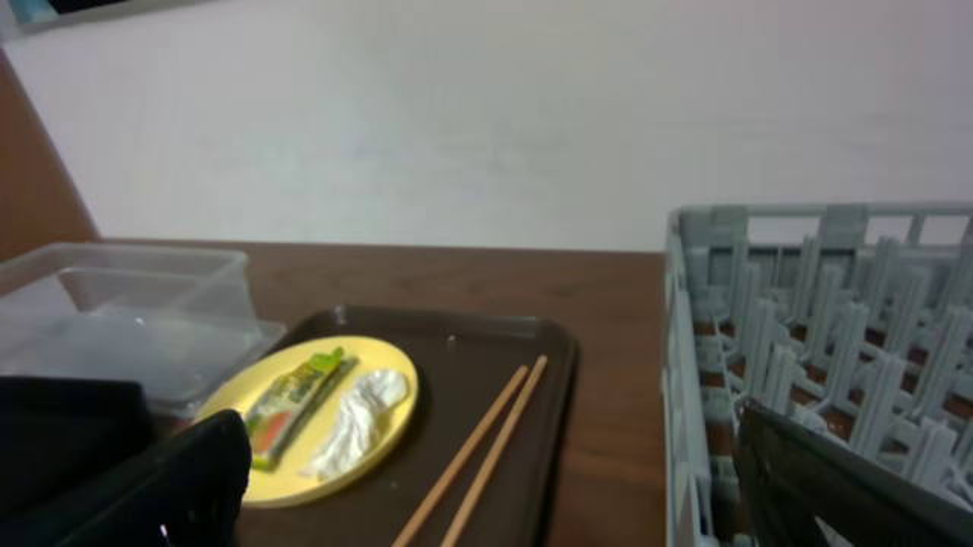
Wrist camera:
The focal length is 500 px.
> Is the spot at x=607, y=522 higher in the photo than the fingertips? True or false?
False.
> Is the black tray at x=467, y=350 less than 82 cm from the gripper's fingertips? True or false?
True.
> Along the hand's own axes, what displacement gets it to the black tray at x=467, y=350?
1.6 cm to the left, 19.3 cm down, 32.5 cm forward.
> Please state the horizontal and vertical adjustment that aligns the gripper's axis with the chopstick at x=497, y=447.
1.0 cm to the right, 19.1 cm down.
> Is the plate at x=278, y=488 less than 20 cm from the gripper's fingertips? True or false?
False.
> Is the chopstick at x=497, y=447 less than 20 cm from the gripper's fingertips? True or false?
False.
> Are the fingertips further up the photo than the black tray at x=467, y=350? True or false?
False.
